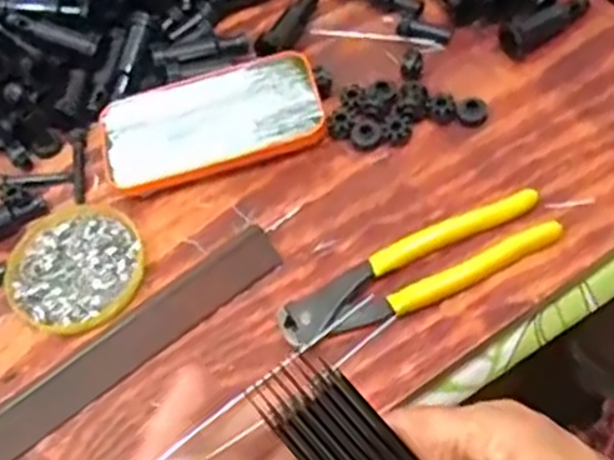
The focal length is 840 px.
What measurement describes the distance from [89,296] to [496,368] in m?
0.25

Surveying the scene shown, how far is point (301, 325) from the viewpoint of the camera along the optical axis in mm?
465

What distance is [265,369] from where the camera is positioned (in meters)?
0.47

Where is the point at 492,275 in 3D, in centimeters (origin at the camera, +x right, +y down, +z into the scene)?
(10.5, 2.6, 47.2)

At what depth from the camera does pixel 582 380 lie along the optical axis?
118.0cm

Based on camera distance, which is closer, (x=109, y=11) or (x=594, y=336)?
(x=109, y=11)

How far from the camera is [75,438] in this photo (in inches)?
18.42

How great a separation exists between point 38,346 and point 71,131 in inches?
6.36

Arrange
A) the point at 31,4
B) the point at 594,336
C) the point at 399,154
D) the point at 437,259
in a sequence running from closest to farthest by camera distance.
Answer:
the point at 437,259, the point at 399,154, the point at 31,4, the point at 594,336

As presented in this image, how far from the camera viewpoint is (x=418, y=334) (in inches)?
18.25

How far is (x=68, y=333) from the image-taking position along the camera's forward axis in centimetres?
50.2

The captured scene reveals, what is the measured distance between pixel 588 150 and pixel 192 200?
0.825 ft

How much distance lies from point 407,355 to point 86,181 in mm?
253

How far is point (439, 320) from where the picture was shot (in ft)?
1.53

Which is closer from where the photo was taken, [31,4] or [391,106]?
[391,106]

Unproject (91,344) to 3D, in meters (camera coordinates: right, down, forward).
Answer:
(-0.125, 0.067, 0.495)

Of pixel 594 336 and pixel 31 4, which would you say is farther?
pixel 594 336

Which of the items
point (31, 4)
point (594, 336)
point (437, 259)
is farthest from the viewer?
point (594, 336)

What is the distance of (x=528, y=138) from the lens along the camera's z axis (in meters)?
0.52

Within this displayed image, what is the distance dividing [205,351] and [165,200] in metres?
0.11

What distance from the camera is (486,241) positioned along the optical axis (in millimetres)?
480

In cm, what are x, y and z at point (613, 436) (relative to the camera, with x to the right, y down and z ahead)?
(18.5, 12.5, 50.1)

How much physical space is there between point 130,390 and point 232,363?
0.06m
